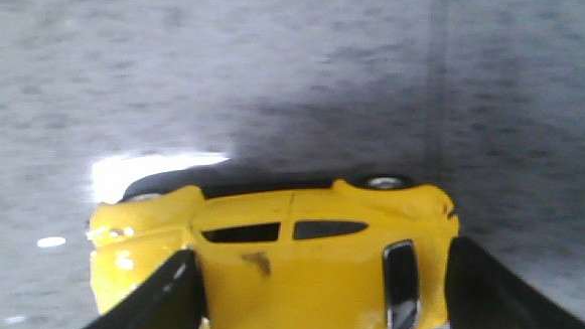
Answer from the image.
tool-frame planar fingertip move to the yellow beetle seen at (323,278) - Left: 0.2 cm, up: 0.6 cm.
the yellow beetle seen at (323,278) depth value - 10.8 cm.
